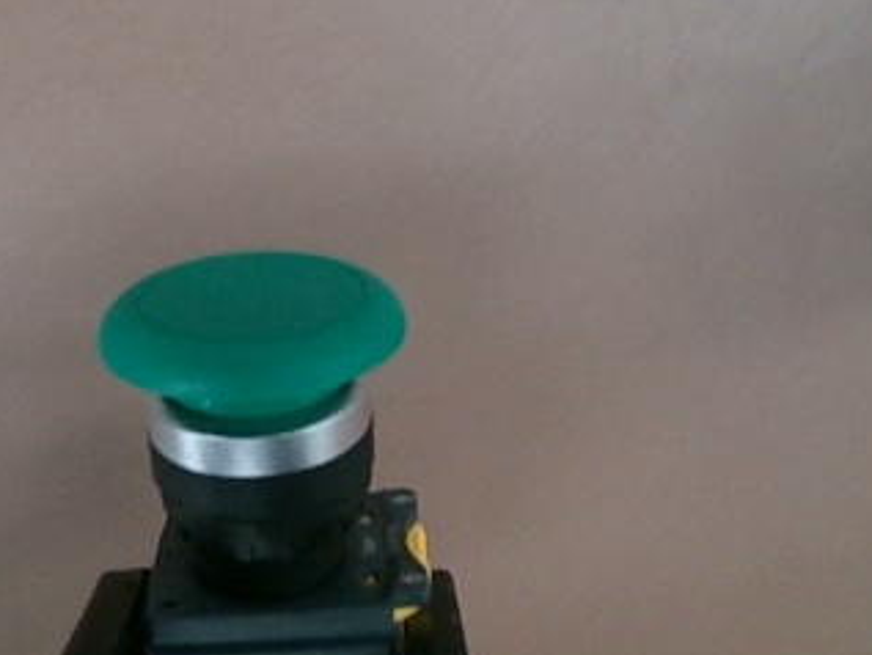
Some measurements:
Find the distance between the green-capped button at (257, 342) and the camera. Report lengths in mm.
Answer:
130mm.
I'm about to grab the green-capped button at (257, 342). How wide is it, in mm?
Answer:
Around 37mm across.
